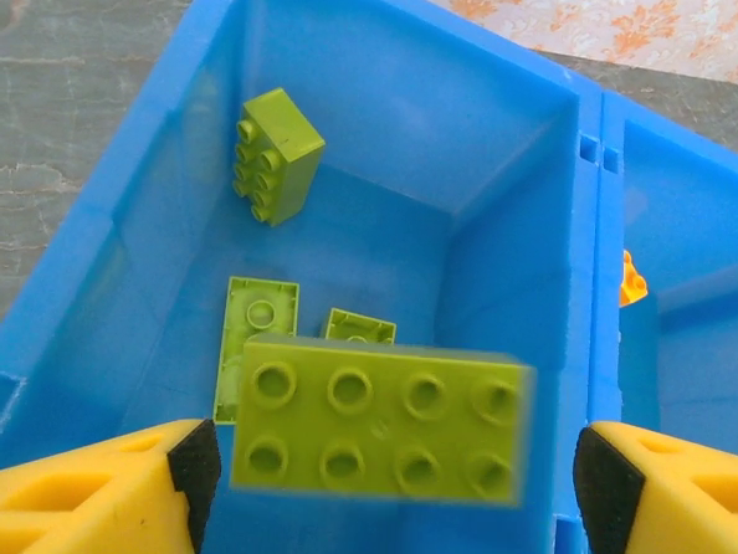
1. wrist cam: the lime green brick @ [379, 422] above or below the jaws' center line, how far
up: 5 millimetres
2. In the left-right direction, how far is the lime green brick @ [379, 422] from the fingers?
left: 3 millimetres
